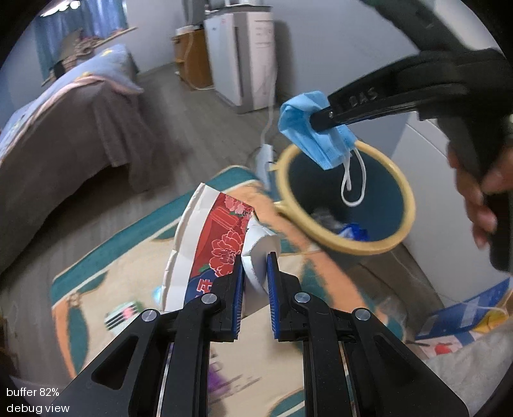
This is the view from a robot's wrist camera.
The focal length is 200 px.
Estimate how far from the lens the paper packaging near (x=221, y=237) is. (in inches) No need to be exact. 5 in
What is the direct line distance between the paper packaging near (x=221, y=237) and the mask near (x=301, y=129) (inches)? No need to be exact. 5 in
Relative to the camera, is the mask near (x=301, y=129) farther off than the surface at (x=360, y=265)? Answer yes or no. No
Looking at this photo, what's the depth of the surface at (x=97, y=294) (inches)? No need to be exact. 9 in
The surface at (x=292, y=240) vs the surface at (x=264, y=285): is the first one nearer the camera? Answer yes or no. No
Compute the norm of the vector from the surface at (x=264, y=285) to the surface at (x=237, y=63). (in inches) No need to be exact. 38 in
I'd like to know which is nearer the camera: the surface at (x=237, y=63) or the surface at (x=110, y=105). The surface at (x=110, y=105)
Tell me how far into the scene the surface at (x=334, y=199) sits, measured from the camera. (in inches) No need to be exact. 19 in
